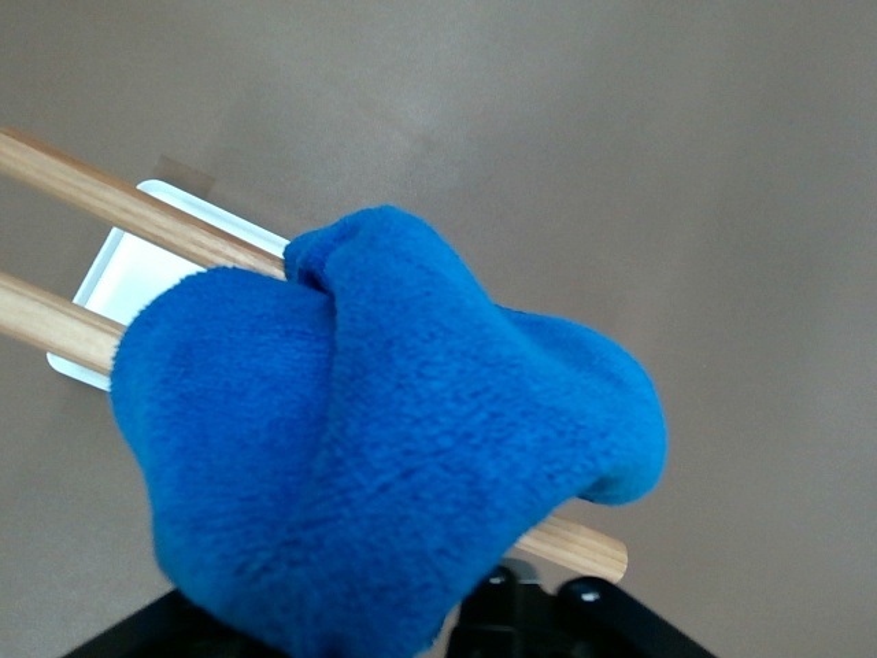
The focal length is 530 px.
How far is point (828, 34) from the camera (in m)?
0.367
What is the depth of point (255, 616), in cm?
7.9
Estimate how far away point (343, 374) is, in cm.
9.6
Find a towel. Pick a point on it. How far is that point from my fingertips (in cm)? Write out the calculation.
Where the fingertips would meet: pixel (409, 535), depth ~ 16.4 cm
Towel: pixel (348, 431), depth ~ 8.9 cm
Forward = object depth - fingertip depth = 8.9 - 16.4 = -7.5 cm
Right of the fingertips ~ -0.5 cm
Down from the fingertips ~ -4.6 cm
Distance = sqrt(forward**2 + right**2 + down**2) = sqrt((-7.5)**2 + (-0.5)**2 + (-4.6)**2) = 8.8 cm
